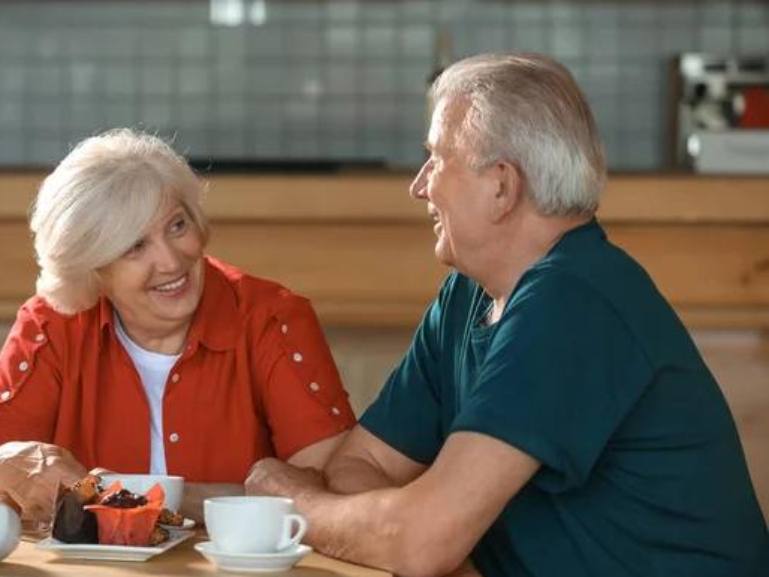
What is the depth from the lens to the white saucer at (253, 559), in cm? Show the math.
Edge pixels: (194, 547), (311, 551)
Physical span across the view ~ 13.1 cm
Span in pixels = sqrt((311 - 194)**2 + (551 - 547)**2) = 117 px
Focal length ~ 2700 px
Depth = focal length * physical span / span in pixels = 2700 * 13.1 / 117 = 302.3 cm
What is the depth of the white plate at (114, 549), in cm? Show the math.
Edge pixels: (34, 546), (193, 535)
Physical span across the view ~ 18.1 cm
Span in pixels = sqrt((193 - 34)**2 + (546 - 535)**2) = 159 px
Depth = focal length * physical span / span in pixels = 2700 * 18.1 / 159 = 307.4 cm
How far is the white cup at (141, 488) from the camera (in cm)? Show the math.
Edge pixels: (100, 481), (183, 494)
Physical span across the view ~ 10.1 cm
Span in pixels = sqrt((183 - 100)**2 + (494 - 481)**2) = 84 px
Depth = focal length * physical span / span in pixels = 2700 * 10.1 / 84 = 324.6 cm
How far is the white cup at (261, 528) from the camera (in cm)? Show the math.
Edge pixels: (204, 524), (306, 524)
Physical span across the view ~ 11.4 cm
Span in pixels = 306 - 204 = 102 px
Depth = focal length * physical span / span in pixels = 2700 * 11.4 / 102 = 301.8 cm
